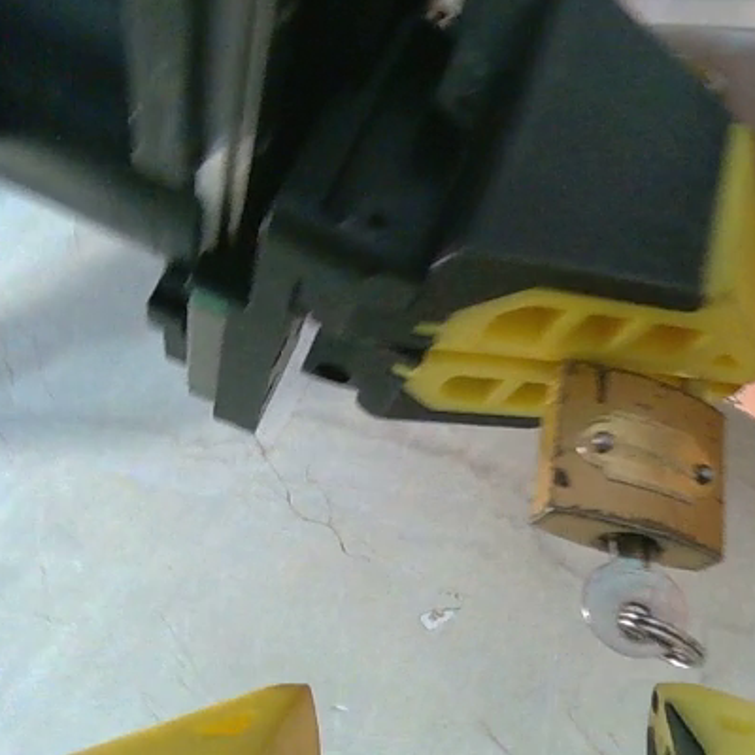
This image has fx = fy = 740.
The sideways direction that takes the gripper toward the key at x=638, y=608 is right.
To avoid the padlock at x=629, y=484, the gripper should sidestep left.
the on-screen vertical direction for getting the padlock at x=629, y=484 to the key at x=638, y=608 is down
